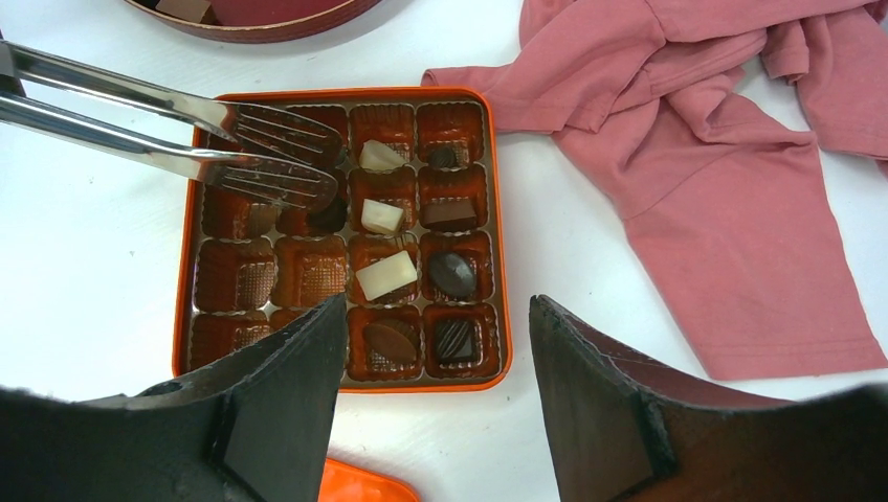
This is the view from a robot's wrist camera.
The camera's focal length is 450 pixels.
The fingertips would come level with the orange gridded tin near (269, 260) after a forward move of 10 centimeters.
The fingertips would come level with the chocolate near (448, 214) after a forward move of 12 centimeters.
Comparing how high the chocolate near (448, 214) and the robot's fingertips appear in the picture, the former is higher.
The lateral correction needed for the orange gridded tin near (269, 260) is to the left.
